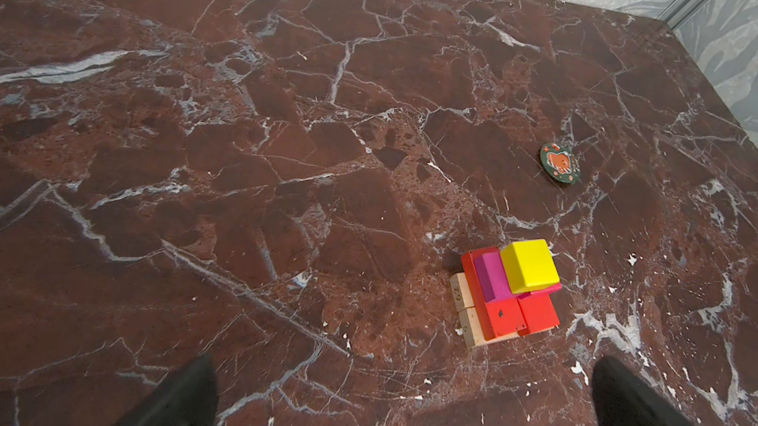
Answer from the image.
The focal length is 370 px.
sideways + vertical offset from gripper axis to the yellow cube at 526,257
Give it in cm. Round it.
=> 8cm to the right / 8cm down
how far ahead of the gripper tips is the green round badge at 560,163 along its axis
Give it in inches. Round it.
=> 12in
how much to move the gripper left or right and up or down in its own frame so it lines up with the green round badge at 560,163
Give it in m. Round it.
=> 0.17m to the right / 0.09m down
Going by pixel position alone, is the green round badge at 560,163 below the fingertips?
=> no
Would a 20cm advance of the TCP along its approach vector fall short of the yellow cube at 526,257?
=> no
